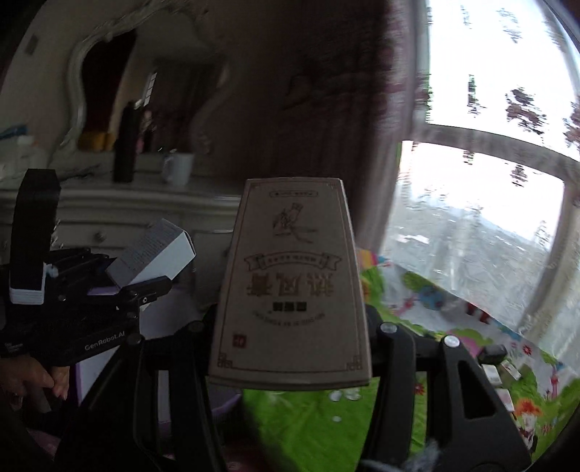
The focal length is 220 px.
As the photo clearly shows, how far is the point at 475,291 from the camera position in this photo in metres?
0.497

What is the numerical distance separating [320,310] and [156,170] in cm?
89.2

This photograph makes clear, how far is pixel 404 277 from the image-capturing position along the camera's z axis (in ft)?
2.159

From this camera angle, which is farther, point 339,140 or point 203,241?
point 339,140

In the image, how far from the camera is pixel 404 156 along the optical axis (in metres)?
0.683

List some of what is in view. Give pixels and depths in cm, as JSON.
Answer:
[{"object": "grey-white box", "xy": [156, 251], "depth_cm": 16.5}, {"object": "tan cardboard box", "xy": [290, 287], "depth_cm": 8.2}]

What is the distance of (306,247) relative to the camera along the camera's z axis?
94 millimetres

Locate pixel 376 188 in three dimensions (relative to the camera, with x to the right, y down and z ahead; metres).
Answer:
(0.225, -0.105, 0.569)

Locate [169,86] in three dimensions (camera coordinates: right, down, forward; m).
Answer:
(-1.533, -1.754, 2.040)

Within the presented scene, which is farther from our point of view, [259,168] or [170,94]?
[170,94]

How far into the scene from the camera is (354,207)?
1.937 feet

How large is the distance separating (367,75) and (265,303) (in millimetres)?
696

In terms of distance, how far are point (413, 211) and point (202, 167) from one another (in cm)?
85.0

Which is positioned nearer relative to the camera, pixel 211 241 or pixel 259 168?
pixel 211 241

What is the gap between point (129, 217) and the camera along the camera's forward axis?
0.430m

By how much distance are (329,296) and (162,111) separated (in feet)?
9.864

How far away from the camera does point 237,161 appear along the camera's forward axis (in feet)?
3.108

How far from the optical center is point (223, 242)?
569mm
